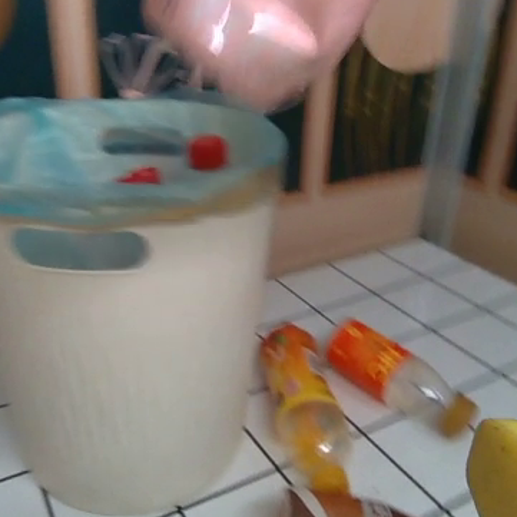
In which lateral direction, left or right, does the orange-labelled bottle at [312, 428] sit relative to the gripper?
right
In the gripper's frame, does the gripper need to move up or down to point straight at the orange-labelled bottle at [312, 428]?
down
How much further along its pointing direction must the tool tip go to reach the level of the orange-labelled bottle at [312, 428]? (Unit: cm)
30.9 centimetres
